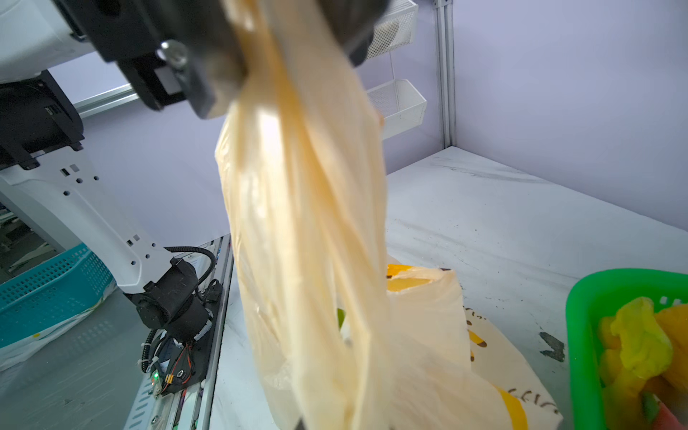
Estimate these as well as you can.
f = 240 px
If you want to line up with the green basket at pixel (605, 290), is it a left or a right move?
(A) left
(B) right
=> (B)
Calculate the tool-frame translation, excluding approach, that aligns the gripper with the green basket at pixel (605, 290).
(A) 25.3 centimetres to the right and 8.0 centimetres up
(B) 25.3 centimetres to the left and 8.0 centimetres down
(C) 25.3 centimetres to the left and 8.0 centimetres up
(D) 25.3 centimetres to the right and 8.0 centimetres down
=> (D)
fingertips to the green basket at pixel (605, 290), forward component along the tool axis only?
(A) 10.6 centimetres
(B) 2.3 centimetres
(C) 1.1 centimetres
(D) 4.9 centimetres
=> (A)
